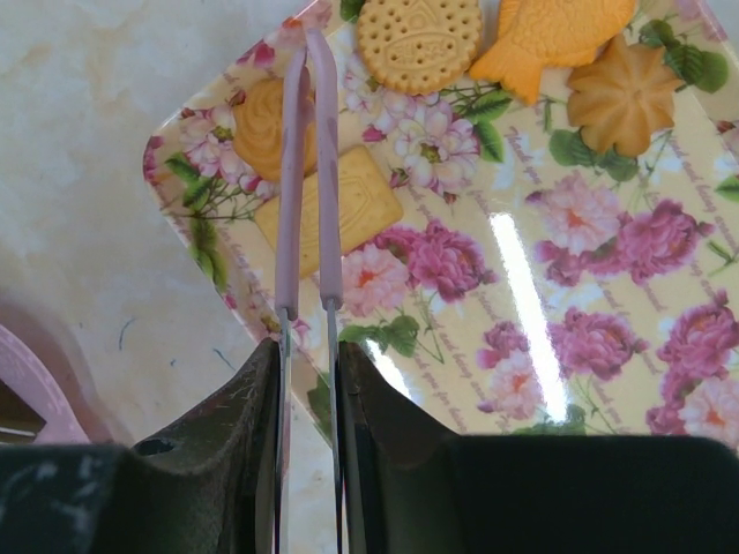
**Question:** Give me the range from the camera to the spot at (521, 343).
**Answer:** Estimated at 223 millimetres.

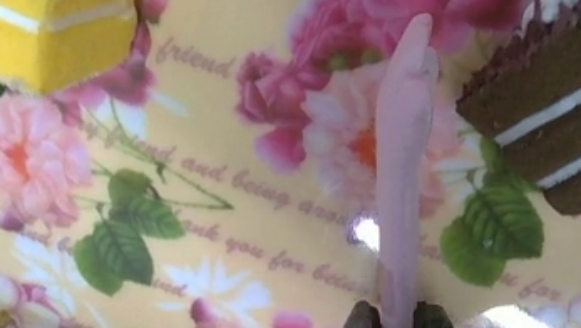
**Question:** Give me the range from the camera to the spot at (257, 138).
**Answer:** Estimated at 148 millimetres.

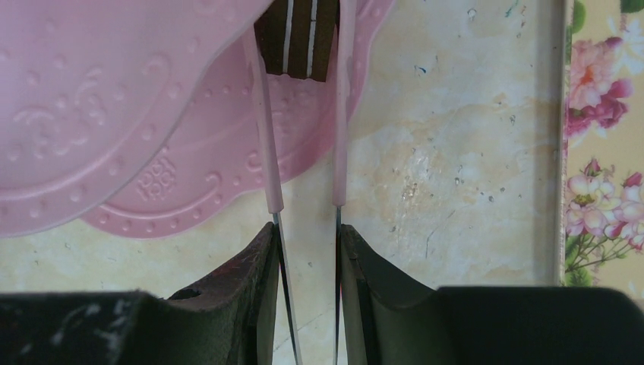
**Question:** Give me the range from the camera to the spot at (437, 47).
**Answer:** Estimated at 164 millimetres.

